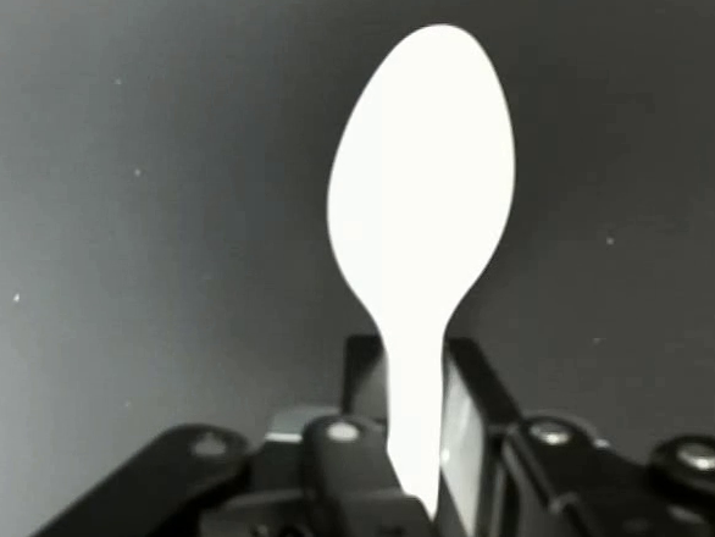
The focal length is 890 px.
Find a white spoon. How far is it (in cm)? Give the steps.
Position in the image: (420, 247)
Endpoints: (331, 242), (477, 278)
Apparent size = √((477 − 331)² + (278 − 242)²) = 150 px
True size ≈ 2.9 cm
Distance from the camera = focal length × true size ÷ apparent size = 890 × 2.9 ÷ 150 = 17.2 cm
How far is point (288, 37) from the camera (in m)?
0.182
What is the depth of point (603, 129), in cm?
19.1
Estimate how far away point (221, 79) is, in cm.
18.4
